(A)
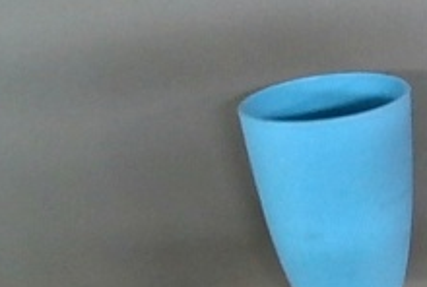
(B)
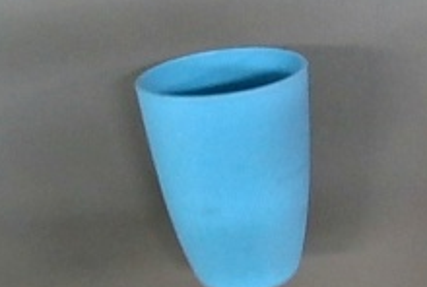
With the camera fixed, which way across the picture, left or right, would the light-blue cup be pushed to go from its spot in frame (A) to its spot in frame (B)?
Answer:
left
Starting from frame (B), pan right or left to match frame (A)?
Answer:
left
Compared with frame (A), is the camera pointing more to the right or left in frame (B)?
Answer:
right
